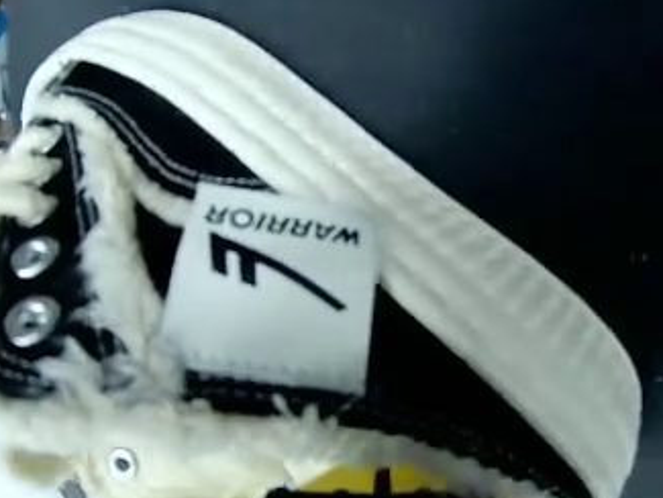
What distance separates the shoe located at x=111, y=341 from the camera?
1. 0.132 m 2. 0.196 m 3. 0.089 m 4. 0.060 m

4. 0.060 m

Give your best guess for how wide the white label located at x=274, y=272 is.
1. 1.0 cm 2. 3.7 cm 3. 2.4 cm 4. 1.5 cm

2. 3.7 cm

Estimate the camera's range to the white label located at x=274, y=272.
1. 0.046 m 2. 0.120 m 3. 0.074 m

3. 0.074 m

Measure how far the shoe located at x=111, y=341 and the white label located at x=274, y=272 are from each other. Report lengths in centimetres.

3.1 cm.

